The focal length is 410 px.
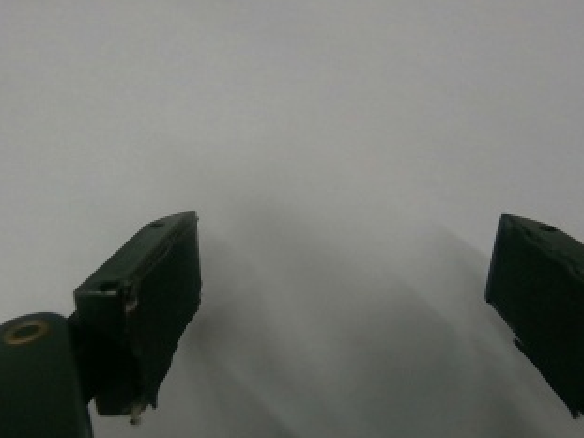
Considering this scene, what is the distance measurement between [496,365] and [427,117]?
0.10 metres

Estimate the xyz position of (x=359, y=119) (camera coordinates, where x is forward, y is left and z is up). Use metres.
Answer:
(0.170, -0.028, 0.042)

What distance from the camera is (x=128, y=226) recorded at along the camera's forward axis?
0.14 m

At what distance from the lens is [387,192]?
6.01 inches

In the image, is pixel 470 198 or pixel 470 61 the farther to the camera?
pixel 470 61

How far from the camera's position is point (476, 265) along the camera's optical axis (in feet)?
0.46

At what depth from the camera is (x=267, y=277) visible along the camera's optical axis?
13.3 centimetres

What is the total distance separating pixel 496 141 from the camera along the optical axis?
0.17 m

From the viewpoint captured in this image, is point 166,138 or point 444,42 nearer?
point 166,138

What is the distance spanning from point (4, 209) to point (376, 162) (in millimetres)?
132

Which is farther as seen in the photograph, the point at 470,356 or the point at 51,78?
the point at 51,78

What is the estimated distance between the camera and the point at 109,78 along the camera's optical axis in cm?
17.0

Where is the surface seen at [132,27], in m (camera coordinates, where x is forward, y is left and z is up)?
(0.187, 0.073, 0.087)

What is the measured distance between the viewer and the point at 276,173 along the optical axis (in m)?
0.15

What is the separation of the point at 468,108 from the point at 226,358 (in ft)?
0.48

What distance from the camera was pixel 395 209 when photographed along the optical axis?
149mm

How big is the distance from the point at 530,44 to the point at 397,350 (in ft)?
0.60

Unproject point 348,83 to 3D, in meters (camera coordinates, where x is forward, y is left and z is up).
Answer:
(0.181, -0.025, 0.060)

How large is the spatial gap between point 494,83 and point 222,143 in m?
0.13

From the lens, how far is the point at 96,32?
183 mm

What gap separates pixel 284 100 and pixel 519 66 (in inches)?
4.80
